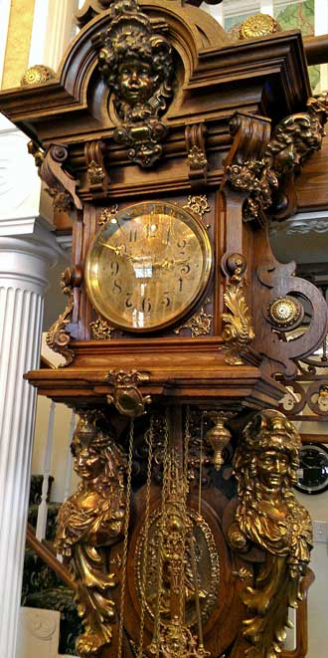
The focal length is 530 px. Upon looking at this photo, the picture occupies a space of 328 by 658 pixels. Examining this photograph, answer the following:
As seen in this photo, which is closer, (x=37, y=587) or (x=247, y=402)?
(x=247, y=402)

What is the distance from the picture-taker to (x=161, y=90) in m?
1.00

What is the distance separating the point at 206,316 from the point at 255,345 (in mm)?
141

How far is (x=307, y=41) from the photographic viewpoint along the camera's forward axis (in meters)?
1.06

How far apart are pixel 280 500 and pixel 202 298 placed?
400 mm

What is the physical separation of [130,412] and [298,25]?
6.68ft

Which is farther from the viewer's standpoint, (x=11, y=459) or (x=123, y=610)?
(x=11, y=459)

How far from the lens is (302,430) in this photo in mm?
3146

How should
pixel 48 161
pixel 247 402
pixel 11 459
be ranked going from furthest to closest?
pixel 11 459 > pixel 48 161 > pixel 247 402

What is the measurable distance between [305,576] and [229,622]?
0.17m

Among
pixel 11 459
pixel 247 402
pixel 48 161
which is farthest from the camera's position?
pixel 11 459

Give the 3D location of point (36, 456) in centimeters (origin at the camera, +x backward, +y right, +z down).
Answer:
(-334, -81, 80)

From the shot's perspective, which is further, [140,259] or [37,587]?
[37,587]

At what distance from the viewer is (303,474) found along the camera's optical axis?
10.4 feet

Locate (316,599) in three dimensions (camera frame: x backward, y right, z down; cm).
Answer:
(-303, 87, 155)

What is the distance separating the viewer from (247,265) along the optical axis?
102cm

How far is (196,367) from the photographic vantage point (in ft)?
2.94

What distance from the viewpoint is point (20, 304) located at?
139cm

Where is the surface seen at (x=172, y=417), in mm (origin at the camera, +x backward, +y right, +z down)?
(-1006, 16, 168)

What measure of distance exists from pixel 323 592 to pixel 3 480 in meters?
2.44

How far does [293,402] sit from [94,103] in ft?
2.62

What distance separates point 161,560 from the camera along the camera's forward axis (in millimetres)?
1003

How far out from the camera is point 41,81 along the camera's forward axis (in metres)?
1.06
